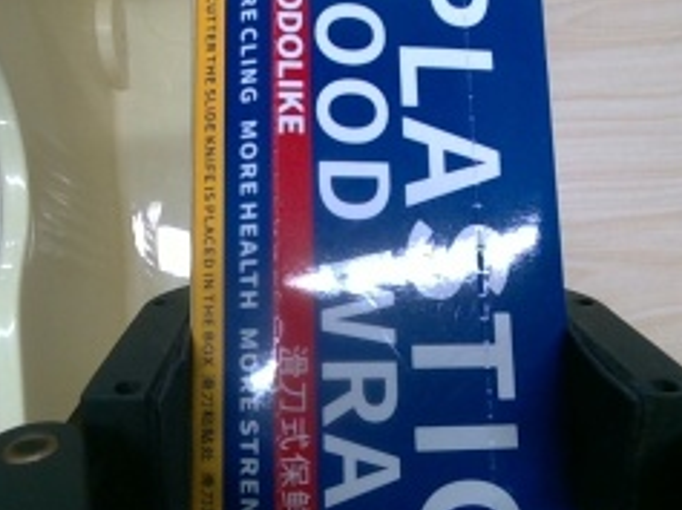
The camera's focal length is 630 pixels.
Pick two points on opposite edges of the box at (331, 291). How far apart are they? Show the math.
Physical size: about 5.3 cm
Endpoints: (194, 291), (562, 291)
Size in pixels = 562 - 194 = 368 px
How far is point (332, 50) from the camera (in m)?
0.09
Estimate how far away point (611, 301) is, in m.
0.39
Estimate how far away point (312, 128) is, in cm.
9.1
